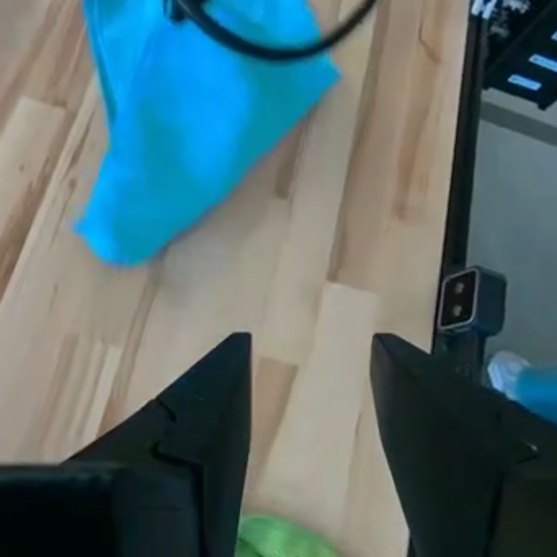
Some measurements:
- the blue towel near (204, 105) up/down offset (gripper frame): 1.4in up
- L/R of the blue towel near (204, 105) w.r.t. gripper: left
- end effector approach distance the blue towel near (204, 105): 12.2in
